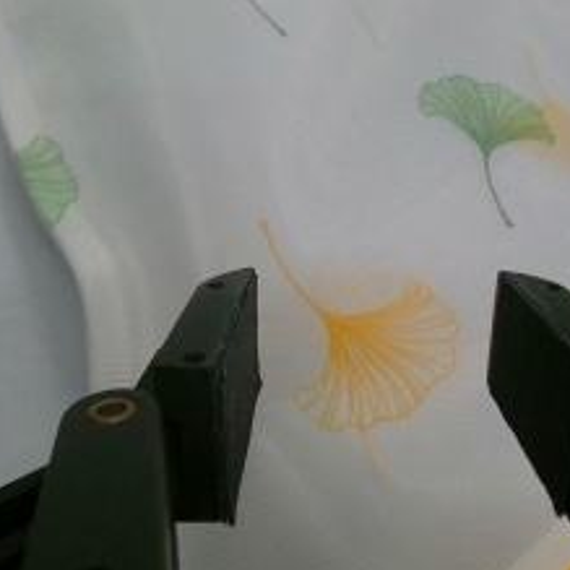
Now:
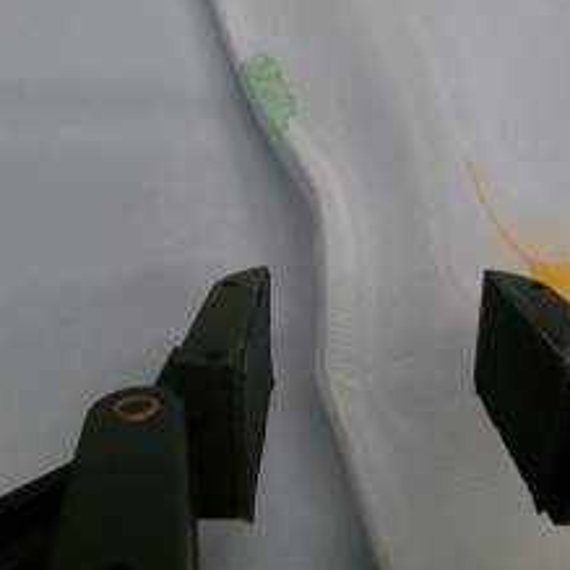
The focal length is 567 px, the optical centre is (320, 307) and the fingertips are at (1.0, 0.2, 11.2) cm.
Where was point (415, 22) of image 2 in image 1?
[208, 79]
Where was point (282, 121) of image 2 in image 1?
[58, 211]
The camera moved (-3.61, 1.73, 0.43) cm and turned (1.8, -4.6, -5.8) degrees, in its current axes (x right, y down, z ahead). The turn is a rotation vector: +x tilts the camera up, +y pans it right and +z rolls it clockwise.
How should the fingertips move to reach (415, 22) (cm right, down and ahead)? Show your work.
Same point in image 1: (208, 79)
Lens distortion: small
With the camera's turn undone = (208, 79) rotated by (-1.8, 4.6, 5.8) degrees = (278, 94)
Shift in x = 278 - 415 = -137 px
Pixels from centre = 278 - 320 = -42 px
Depth = (focal length * move right - pixels from centre * move ahead) / shift = (567 * (-3.61) - (-42) * 0.43) / (-137) = (-2046.87 - (-18.06)) / (-137) = -2028.81 / (-137) = 14.8 cm
Right of the camera = (x - centre x) * depth / focal length = (415 - 320) * 14.8 / 567 = 2.5 cm
Down from the camera = (y - centre y) * depth / focal length = (22 - 307) * 14.8 / 567 = -7.4 cm
Offset = (right, down, depth) - fingertips = (2.5, -7.4, 14.8) - (1.0, 0.2, 11.2) = (1.5, -7.6, 3.6) cm
Between the fingers? no
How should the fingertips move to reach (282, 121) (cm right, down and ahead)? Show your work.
Same point in image 1: (58, 211)
Lens distortion: small
With the camera's turn undone = (58, 211) rotated by (-1.8, 4.6, 5.8) degrees = (122, 209)
Shift in x = 122 - 282 = -160 px
Pixels from centre = 122 - 320 = -198 px
Depth = (focal length * move right - pixels from centre * move ahead) / shift = (567 * (-3.61) - (-198) * 0.43) / (-160) = (-2046.87 - (-85.14)) / (-160) = -1961.73 / (-160) = 12.3 cm
Right of the camera = (x - centre x) * depth / focal length = (282 - 320) * 12.3 / 567 = -0.8 cm
Down from the camera = (y - centre y) * depth / focal length = (121 - 307) * 12.3 / 567 = -4.0 cm
Offset = (right, down, depth) - fingertips = (-0.8, -4.0, 12.3) - (1.0, 0.2, 11.2) = (-1.8, -4.2, 1.1) cm
Between the fingers? no
